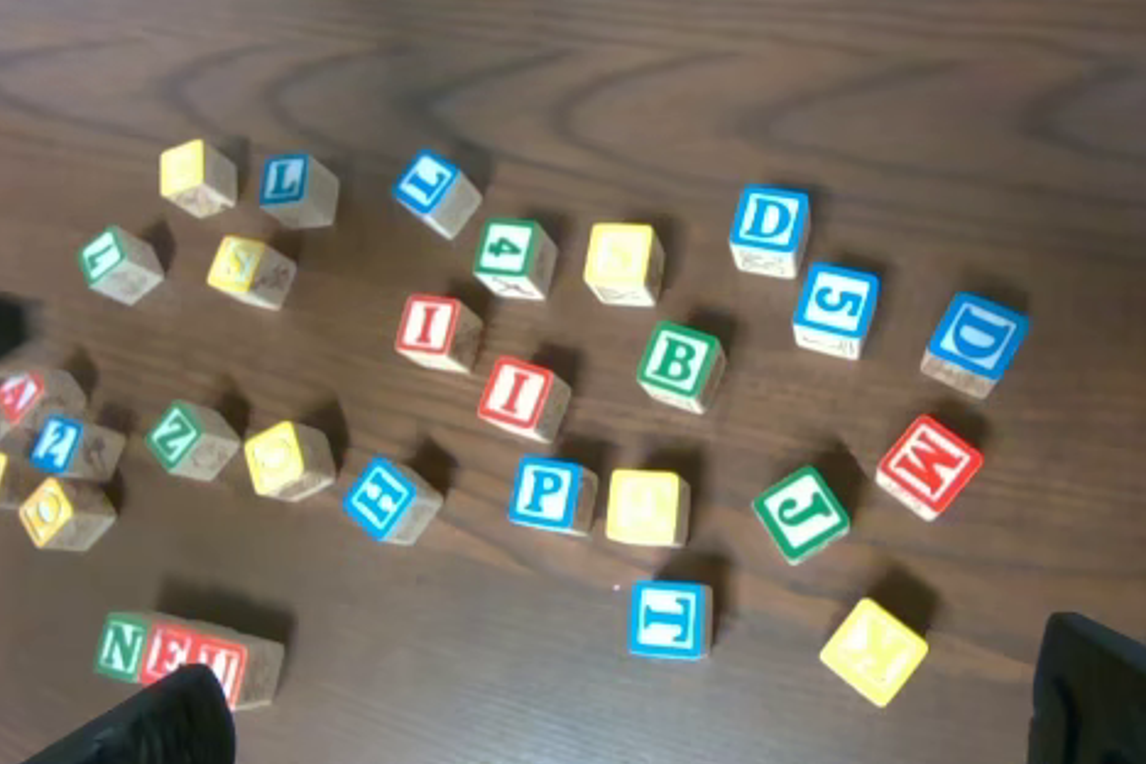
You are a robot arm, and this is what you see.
Operator: Would lifting the yellow block at (875, 652) straight up in the picture leave it on the left side of the image?
A. no
B. yes
Robot: A.
Operator: If one sentence says the yellow block at (875, 652) is not left of centre and another says the yellow block at (875, 652) is not right of centre, which sentence is wrong, the first or the second?
A. the first
B. the second
Robot: B.
